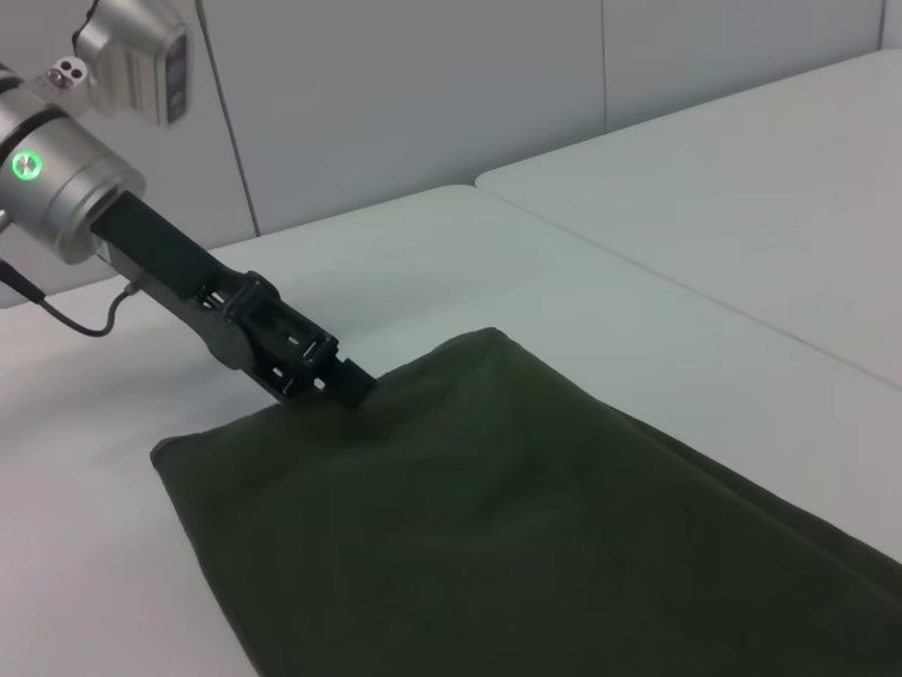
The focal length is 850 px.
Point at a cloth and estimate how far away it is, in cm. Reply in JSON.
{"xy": [486, 522], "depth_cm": 38.6}
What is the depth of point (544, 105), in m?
0.857
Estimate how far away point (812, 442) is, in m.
0.410
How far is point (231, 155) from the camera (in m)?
0.727
